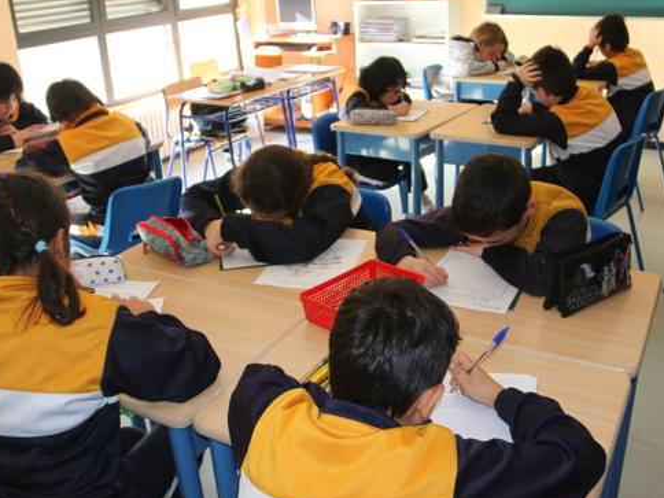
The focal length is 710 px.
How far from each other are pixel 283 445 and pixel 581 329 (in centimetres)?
99

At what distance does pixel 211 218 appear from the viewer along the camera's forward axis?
2357 millimetres

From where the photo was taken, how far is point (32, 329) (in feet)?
4.36

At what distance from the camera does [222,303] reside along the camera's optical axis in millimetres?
1958

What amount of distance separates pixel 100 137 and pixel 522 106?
7.03 ft

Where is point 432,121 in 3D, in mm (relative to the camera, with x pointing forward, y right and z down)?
(3967, 556, -704)

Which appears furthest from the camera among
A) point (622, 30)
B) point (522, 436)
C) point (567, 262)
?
point (622, 30)

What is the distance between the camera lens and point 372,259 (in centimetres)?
194

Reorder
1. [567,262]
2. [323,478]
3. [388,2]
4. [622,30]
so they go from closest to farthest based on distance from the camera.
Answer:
[323,478]
[567,262]
[622,30]
[388,2]

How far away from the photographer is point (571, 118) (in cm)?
343

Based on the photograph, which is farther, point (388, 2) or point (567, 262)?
point (388, 2)

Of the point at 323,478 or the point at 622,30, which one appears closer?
the point at 323,478

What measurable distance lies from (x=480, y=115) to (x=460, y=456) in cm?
332

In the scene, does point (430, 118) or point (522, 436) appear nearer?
point (522, 436)

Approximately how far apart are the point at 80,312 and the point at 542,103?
2889 mm

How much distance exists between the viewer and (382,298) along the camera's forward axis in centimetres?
106

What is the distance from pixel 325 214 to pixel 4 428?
115 cm

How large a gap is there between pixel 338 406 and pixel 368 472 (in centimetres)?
12

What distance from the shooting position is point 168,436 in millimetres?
1717

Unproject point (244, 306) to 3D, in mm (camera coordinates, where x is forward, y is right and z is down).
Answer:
(1938, -238, 157)

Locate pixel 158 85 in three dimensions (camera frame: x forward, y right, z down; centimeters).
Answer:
(618, -151, -142)

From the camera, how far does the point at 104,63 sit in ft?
18.5

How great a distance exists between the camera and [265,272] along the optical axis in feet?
7.01
